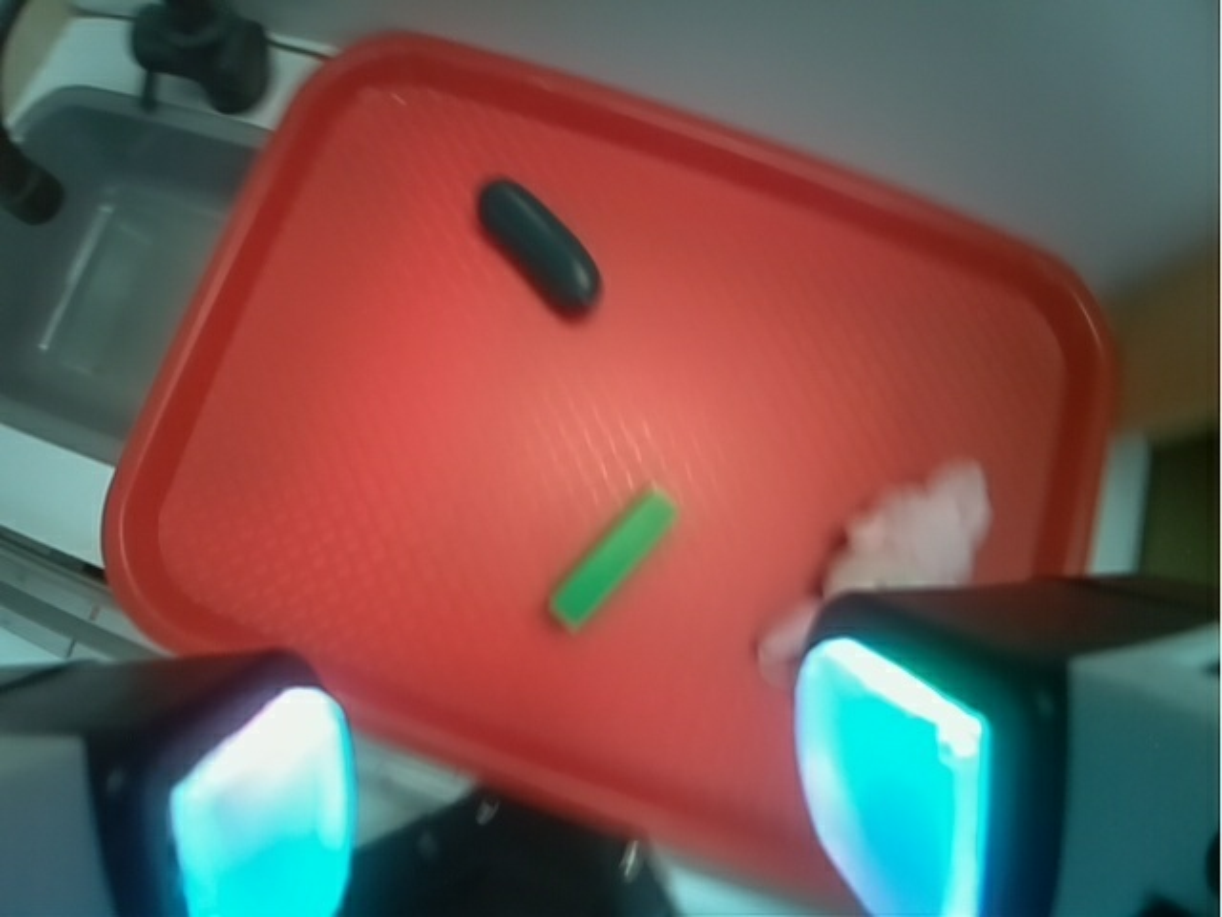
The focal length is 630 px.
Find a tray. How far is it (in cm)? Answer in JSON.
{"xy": [365, 478], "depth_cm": 27.1}
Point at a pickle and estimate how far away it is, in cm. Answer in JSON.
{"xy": [539, 245], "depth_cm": 27.1}
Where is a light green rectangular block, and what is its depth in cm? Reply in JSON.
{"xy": [615, 558], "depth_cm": 24.9}
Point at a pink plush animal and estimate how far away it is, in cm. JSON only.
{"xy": [915, 535], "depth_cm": 25.4}
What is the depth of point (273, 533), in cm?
26.5
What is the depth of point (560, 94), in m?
0.290
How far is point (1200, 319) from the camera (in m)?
0.236
